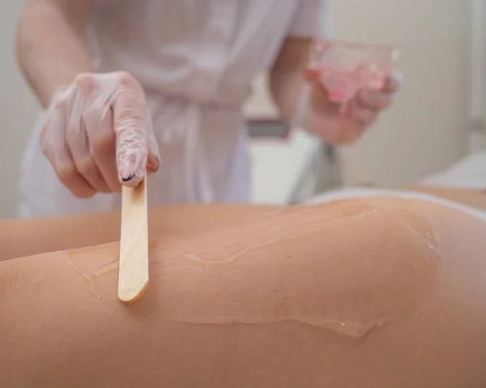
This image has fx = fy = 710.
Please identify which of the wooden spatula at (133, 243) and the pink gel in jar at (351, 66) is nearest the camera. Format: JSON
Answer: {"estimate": "wooden spatula"}
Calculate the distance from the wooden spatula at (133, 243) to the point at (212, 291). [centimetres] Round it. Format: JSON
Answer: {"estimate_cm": 6}
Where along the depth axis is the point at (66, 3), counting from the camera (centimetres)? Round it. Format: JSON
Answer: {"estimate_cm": 68}
